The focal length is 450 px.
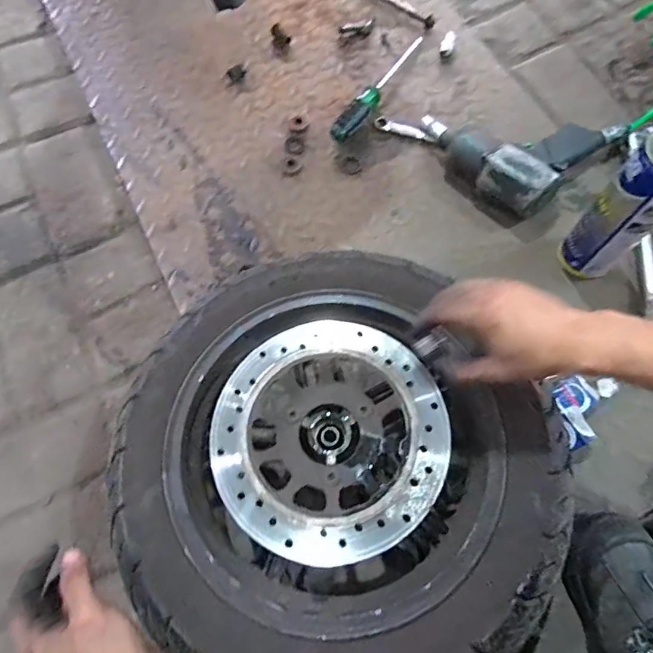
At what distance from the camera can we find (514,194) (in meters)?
0.567

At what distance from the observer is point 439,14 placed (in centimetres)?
74.5

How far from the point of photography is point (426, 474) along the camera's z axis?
387mm

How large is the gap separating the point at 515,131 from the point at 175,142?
521 mm

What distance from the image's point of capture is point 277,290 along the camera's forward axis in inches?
20.23

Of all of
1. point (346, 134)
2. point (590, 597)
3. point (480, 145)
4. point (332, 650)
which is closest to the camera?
point (332, 650)

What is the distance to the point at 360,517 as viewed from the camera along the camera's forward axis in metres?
0.375

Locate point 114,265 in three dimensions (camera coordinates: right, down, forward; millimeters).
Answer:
(-303, -87, 638)

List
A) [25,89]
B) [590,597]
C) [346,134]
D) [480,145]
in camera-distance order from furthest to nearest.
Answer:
[25,89] > [346,134] > [480,145] > [590,597]

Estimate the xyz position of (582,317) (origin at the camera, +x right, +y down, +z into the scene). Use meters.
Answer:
(0.191, -0.007, 0.333)

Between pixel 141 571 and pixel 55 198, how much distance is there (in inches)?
21.39

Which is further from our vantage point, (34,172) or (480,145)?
(34,172)

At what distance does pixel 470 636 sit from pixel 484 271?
39.5cm

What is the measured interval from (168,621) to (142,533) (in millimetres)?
73

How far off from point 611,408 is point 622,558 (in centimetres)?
16.4

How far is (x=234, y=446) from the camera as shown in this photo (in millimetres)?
411

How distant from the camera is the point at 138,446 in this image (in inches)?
17.08

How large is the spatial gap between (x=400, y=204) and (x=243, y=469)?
418mm

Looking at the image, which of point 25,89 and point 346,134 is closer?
point 346,134

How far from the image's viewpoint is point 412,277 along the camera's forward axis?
493 millimetres

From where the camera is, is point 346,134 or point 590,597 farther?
point 346,134

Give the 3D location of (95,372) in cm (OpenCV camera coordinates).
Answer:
(-30.6, 6.0, 59.1)

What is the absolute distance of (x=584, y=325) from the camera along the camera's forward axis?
328 mm
